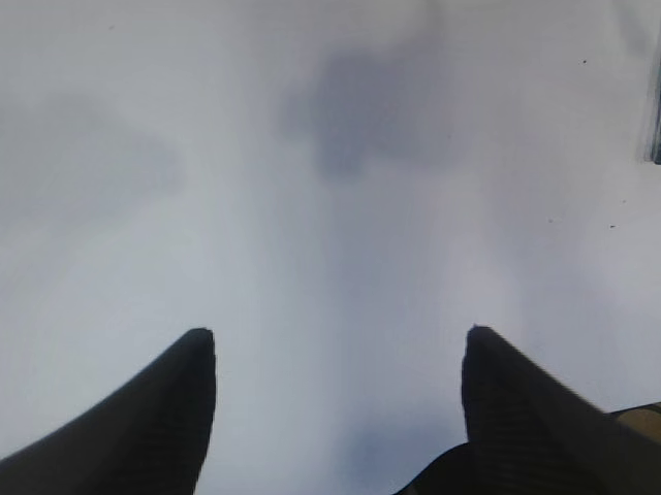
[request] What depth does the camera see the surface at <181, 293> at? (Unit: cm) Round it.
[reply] 27 centimetres.
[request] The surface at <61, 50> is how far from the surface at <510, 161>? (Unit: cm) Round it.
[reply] 25 centimetres.
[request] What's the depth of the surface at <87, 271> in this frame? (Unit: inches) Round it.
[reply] 10 inches.
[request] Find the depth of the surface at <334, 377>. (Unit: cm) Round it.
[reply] 29 centimetres.
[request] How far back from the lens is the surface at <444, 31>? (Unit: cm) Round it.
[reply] 28 centimetres.
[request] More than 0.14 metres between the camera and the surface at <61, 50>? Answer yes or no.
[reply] Yes.
